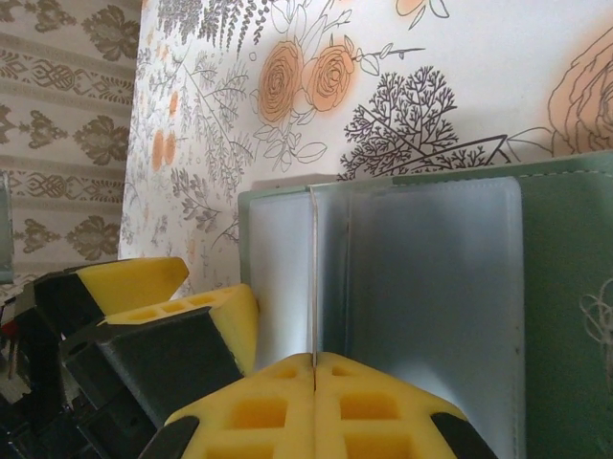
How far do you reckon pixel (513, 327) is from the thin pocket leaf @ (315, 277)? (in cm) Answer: 7
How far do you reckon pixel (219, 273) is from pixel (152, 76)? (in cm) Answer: 27
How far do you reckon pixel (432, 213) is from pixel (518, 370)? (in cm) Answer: 4
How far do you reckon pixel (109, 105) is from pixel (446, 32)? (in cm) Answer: 52
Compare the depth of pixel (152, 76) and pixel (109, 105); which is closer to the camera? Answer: pixel (152, 76)
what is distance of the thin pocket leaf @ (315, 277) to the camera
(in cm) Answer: 13
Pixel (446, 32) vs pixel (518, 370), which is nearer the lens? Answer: pixel (518, 370)
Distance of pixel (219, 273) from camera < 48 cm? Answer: yes
